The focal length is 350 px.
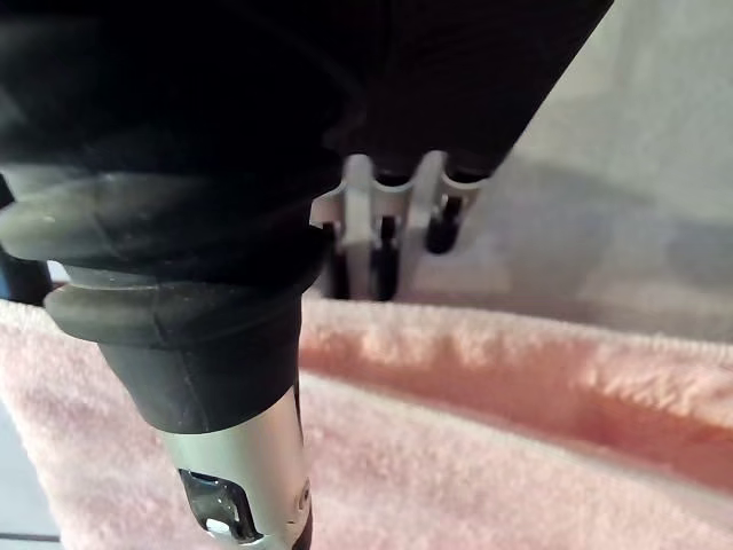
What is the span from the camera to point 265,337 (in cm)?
7.4

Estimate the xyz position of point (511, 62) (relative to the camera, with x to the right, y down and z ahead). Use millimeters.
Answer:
(32, -46, 71)

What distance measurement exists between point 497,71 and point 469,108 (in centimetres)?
1.3

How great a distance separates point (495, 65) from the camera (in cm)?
7.2

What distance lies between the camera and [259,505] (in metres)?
0.10

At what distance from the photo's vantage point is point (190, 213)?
0.05m

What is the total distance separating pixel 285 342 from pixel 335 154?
0.04 m

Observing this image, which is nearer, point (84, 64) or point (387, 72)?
point (84, 64)

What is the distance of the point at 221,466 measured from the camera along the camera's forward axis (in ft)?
0.29

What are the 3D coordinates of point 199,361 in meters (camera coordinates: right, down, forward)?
(-0.031, 0.015, 0.069)

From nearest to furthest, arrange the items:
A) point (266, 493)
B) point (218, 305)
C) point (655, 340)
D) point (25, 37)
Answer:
point (25, 37) → point (218, 305) → point (266, 493) → point (655, 340)

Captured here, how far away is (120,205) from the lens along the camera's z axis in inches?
1.84

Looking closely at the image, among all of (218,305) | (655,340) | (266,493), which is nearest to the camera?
(218,305)

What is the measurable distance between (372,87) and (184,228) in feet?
0.16

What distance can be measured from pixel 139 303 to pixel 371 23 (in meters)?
0.06

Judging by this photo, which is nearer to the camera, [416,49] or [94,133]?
[94,133]

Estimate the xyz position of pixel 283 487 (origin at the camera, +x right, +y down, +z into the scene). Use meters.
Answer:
(-0.021, 0.058, 0.101)

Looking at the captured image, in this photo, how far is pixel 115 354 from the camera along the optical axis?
0.06 meters

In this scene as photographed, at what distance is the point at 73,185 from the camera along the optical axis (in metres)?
0.04

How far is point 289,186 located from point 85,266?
33 millimetres

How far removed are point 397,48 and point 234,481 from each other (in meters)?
0.11

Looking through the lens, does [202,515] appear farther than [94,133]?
Yes

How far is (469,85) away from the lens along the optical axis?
0.255ft
